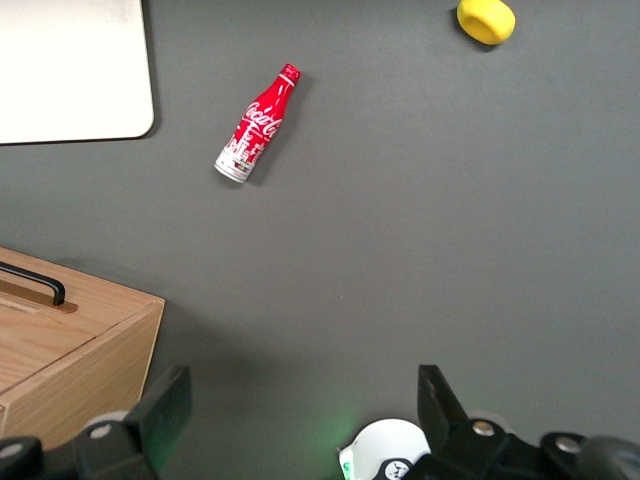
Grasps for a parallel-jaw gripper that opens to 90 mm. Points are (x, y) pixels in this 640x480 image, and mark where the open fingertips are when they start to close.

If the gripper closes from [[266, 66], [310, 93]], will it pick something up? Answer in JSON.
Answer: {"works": false, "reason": "off_balance"}

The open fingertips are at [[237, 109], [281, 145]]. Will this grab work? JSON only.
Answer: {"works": true}

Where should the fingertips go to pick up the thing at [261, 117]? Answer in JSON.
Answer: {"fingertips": [[242, 110], [281, 136]]}

